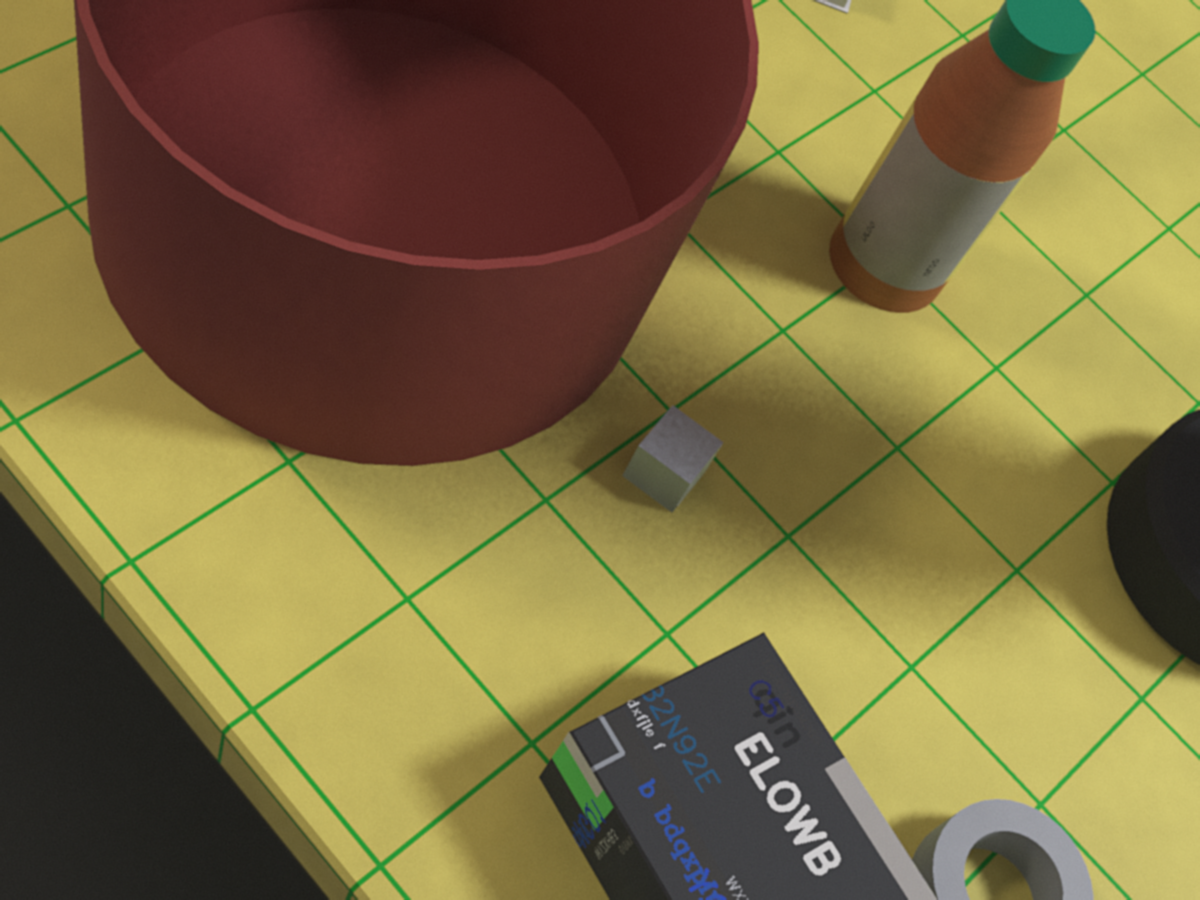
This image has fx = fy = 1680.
- How far does the camera sit from the spot at (406,410)? Tell me briefly.
- The spot at (406,410) sits about 50.7 centimetres away.
- Can you tell how far the bottle @ (959,154) is from the camera? Tell me briefly.
- That's 54.9 centimetres.
- Depth estimate for the cube @ (672,458), please. Tell me briefly.
- Somewhere near 54.2 centimetres.
- Depth check: which is nearer the camera, the spot at (587,438) or the spot at (297,251)? Tell me briefly.
- That's the spot at (297,251).
- The spot at (345,858) from the spot at (406,410), distance? Tell me briefly.
- My estimate is 13.2 centimetres.
- Quick one: depth of the spot at (345,858)? Tell me briefly.
- Around 47.4 centimetres.
- is the spot at (534,628) further away than 30 centimetres from cam
- Yes.
